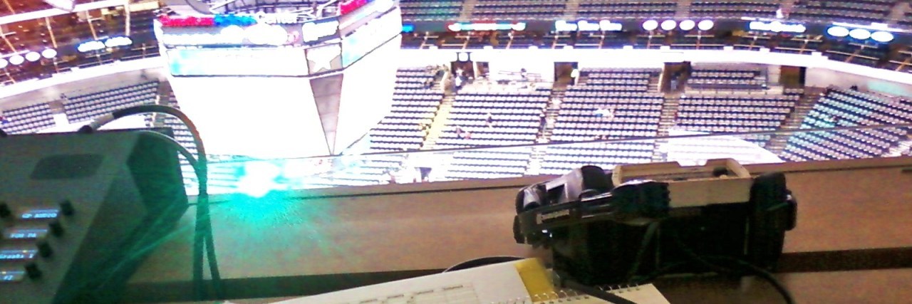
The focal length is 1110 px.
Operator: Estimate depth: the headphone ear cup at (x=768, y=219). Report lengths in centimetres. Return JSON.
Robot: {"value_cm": 94.6}
